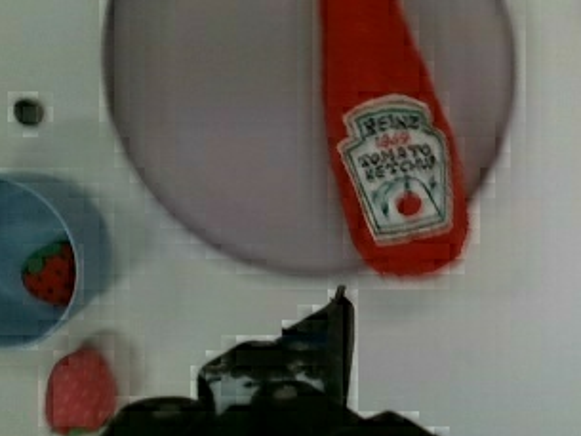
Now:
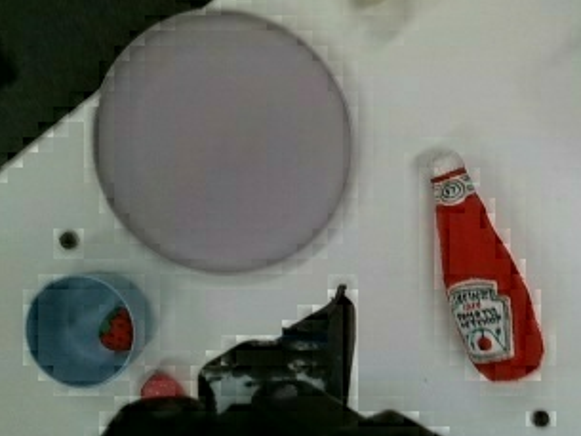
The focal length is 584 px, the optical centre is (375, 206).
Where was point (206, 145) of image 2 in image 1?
out of view
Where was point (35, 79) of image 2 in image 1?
out of view
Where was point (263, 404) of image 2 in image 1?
on the gripper
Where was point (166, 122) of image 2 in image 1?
out of view
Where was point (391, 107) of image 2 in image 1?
out of view
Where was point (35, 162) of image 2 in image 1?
out of view
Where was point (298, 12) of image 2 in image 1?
out of view
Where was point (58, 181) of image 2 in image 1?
out of view
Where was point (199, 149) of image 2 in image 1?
out of view
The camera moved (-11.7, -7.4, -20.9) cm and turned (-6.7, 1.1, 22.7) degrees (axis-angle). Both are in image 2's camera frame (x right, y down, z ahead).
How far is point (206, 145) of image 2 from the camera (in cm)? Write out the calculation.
In image 1: out of view, so can't triangulate
Depth ~ 55.1 cm
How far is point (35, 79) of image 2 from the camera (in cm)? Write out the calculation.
In image 1: out of view, so can't triangulate
Depth ~ 115.4 cm
